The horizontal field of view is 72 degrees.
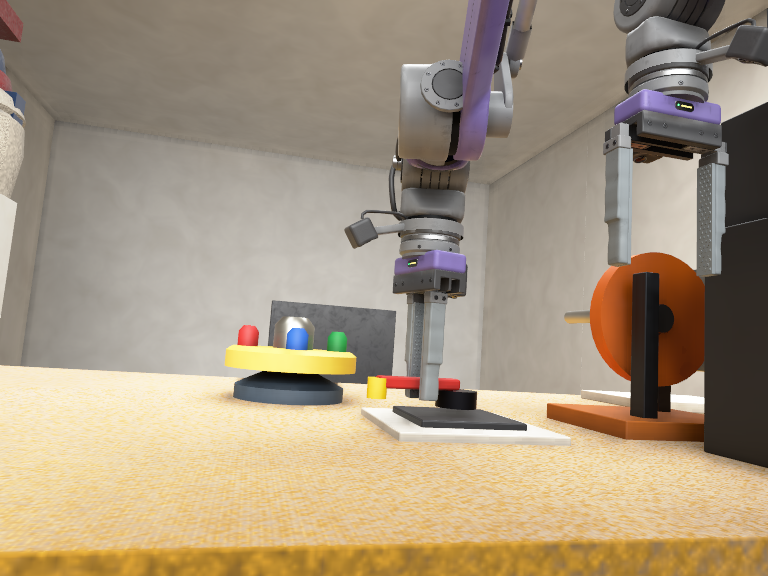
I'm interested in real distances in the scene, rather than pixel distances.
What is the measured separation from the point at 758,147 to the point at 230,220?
602.9 centimetres

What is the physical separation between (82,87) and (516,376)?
202.73 inches

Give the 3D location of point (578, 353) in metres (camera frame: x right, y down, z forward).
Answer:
(1.727, 0.582, 4.735)

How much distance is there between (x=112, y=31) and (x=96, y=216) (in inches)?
94.92

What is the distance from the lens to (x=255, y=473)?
322 millimetres

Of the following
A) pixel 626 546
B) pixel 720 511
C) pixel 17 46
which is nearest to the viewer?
pixel 626 546

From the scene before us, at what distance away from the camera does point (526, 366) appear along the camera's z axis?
5.598m

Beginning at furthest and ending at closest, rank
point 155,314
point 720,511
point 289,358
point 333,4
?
point 155,314 → point 333,4 → point 289,358 → point 720,511

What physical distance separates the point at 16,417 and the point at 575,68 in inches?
171.70

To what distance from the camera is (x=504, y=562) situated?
0.233 metres

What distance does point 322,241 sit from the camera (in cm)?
635.8

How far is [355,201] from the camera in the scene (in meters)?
6.500

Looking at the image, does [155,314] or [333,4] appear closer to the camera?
[333,4]

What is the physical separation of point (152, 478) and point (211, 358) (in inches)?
234.67

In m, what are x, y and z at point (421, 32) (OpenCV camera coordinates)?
(0.261, -1.776, 3.706)

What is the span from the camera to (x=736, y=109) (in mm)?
3358

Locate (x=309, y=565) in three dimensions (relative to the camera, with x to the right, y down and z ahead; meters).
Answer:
(-0.030, 0.111, 0.213)

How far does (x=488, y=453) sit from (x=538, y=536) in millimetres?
195

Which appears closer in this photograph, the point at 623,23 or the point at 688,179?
the point at 623,23

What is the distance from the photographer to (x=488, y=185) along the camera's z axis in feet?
22.808

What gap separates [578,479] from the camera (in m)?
0.366

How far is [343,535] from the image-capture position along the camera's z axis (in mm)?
229

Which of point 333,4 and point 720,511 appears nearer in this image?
point 720,511
